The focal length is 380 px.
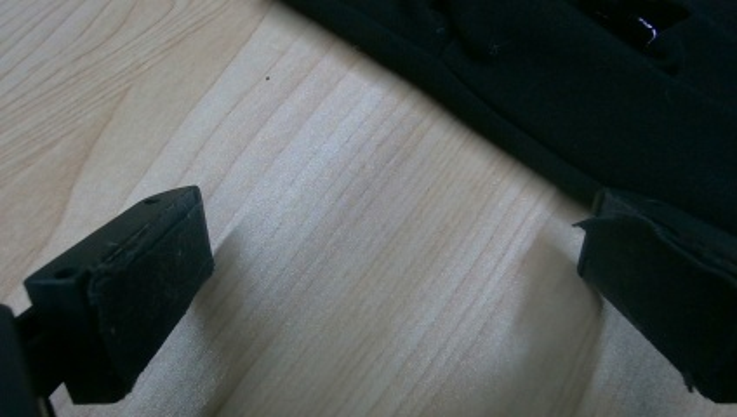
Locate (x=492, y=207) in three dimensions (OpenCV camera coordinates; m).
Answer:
(0.034, 0.000, 0.101)

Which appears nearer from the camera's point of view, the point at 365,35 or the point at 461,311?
the point at 461,311

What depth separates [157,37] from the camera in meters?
0.124

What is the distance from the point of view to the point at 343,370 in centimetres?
8.5

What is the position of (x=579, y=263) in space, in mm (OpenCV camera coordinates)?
(53, 14, 94)

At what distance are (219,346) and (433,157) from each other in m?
0.073

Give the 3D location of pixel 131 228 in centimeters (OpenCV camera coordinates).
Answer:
(-4.1, 0.4, 6.5)

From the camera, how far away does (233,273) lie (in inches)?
3.68

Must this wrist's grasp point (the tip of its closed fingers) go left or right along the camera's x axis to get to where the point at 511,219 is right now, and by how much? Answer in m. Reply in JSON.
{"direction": "right", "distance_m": 0.028}

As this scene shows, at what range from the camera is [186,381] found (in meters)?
0.084

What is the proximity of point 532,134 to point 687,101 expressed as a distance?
3.9 centimetres

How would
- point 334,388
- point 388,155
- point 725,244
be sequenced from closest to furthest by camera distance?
point 725,244, point 334,388, point 388,155

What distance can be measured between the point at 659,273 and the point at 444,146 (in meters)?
0.059

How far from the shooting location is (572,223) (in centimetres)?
10.0

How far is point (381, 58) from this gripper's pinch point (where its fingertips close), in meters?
0.056

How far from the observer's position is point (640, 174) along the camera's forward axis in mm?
92

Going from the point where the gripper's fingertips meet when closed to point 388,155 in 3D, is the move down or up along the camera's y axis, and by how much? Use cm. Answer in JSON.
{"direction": "up", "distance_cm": 2.1}

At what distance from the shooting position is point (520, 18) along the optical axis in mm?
104

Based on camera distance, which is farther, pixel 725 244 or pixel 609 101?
pixel 609 101

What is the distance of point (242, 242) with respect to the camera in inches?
3.80

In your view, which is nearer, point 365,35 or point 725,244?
point 725,244

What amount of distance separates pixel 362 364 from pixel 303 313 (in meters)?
0.018

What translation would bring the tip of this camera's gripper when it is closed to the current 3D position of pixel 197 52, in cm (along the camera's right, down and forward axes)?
(-6.6, -5.7, 0.9)

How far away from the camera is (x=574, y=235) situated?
3.90 inches

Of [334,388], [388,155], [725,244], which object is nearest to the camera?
[725,244]

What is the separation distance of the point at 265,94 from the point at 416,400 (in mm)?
94
